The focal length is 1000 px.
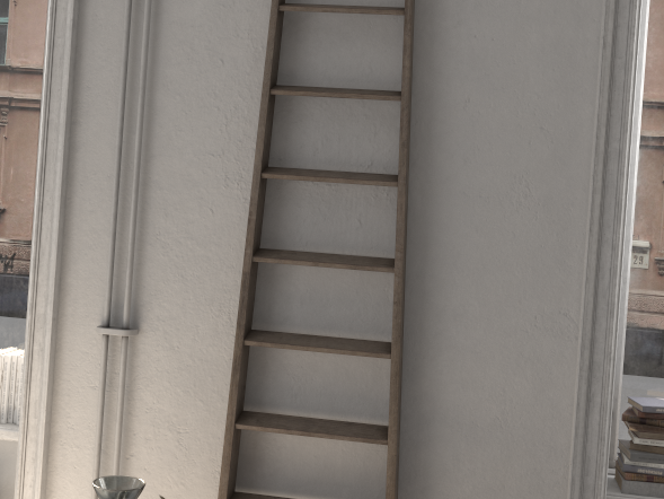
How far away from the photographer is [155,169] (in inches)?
126

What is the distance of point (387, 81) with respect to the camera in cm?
307

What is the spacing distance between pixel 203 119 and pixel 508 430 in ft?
4.43

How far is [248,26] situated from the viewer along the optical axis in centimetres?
313

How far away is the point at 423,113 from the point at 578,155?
0.48m

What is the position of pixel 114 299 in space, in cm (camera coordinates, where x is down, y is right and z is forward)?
(16, -70, 323)

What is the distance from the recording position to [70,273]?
325 centimetres

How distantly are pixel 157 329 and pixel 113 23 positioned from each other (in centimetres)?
100

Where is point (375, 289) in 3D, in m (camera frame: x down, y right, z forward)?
(0.12, 0.14, 3.09)

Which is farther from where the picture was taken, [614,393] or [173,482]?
[614,393]

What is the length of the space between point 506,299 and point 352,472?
72 centimetres

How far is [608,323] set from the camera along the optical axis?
2.98m

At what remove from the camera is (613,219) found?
2.97 metres

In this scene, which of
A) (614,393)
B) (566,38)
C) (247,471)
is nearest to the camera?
(566,38)

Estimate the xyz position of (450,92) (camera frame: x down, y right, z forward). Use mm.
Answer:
(-480, 361, 3039)

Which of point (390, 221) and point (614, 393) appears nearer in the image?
point (390, 221)

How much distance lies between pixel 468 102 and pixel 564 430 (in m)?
1.03

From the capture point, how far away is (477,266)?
3.04 m

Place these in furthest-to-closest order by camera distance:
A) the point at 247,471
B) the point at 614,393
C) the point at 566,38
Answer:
the point at 614,393, the point at 247,471, the point at 566,38

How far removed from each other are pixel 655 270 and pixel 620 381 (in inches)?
15.7

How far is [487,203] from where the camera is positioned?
3032mm

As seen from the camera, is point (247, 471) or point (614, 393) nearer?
point (247, 471)

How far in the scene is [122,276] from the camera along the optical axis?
10.6 ft
